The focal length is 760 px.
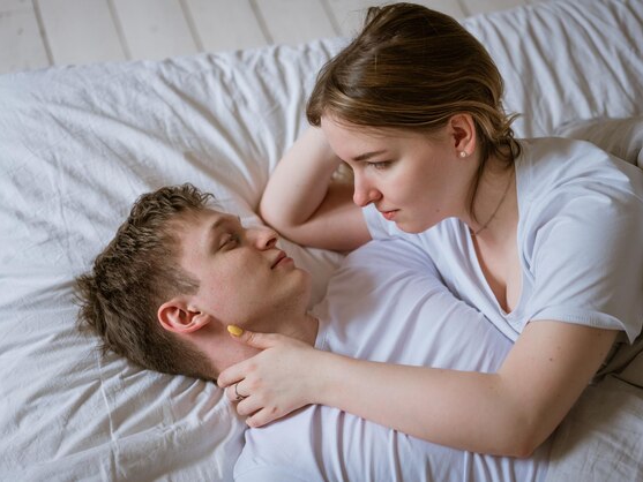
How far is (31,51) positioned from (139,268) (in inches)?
43.9

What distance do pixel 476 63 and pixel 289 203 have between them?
1.52ft

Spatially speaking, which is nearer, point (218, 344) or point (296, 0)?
point (218, 344)

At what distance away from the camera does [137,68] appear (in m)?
1.60

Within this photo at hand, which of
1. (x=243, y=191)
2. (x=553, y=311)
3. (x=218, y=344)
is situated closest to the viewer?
(x=553, y=311)

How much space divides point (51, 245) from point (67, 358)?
0.22 meters

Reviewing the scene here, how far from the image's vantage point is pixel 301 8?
85.0 inches

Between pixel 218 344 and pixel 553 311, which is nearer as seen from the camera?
pixel 553 311

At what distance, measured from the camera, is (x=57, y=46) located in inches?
81.1

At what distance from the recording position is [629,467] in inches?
40.7

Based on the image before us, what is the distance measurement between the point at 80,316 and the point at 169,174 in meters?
0.33

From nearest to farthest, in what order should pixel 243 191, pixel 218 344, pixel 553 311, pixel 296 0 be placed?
pixel 553 311 < pixel 218 344 < pixel 243 191 < pixel 296 0

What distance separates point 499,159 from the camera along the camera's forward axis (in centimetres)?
119

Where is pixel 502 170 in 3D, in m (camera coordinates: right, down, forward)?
(0.28, -0.11, 1.20)

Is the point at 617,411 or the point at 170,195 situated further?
the point at 170,195

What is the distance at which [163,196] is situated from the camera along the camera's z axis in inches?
50.7

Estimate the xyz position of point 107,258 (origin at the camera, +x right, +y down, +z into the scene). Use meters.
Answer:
(-0.35, 0.03, 1.25)

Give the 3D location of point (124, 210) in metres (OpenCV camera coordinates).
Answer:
(-0.36, -0.06, 1.39)

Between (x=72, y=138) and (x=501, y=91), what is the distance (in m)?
0.81

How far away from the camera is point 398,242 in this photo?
141cm

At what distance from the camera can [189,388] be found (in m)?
1.22

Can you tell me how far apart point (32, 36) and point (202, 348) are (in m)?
1.29

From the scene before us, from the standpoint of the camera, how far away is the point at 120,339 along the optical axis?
1218 millimetres
